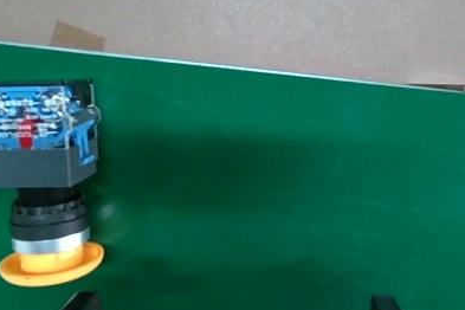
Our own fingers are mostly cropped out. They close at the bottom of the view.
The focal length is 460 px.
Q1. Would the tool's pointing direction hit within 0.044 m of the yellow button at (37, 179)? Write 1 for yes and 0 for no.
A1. 0

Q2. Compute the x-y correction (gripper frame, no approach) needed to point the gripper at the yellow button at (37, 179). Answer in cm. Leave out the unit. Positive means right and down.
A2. (-7.7, -4.4)

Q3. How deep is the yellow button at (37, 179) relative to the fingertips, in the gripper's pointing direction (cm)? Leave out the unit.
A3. 1.4

